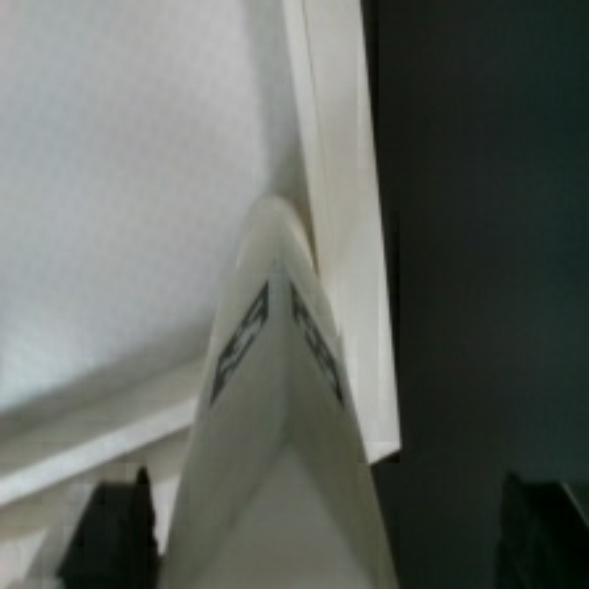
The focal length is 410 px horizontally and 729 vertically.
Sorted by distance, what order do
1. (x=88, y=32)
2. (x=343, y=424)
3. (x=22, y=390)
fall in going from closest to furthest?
(x=343, y=424) < (x=88, y=32) < (x=22, y=390)

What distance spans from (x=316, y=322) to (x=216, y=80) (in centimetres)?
8.9

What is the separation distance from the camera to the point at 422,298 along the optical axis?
0.672 feet

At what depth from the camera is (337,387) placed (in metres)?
0.11

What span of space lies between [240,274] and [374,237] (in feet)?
0.18

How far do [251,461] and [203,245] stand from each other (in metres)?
0.13

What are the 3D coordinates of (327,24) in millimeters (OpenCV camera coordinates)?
(11, -55, 154)

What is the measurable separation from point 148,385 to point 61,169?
0.07 meters

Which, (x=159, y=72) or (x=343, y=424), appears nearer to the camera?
(x=343, y=424)

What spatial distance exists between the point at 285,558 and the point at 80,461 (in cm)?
15.1

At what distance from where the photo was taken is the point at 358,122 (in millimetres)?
161

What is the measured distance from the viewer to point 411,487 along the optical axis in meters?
0.22

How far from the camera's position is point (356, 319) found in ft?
0.57

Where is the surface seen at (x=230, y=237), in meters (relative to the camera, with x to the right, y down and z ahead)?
(-0.031, -0.013, 0.190)

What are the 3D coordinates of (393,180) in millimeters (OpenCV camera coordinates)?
(44, -29, 193)

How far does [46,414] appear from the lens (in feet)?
0.65

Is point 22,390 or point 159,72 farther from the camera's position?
point 22,390

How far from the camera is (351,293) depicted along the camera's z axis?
0.567 ft

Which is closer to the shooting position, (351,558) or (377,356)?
(351,558)

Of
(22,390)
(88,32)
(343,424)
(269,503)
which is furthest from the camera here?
(22,390)

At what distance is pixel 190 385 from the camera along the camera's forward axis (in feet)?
0.60

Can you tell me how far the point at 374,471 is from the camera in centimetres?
22.0
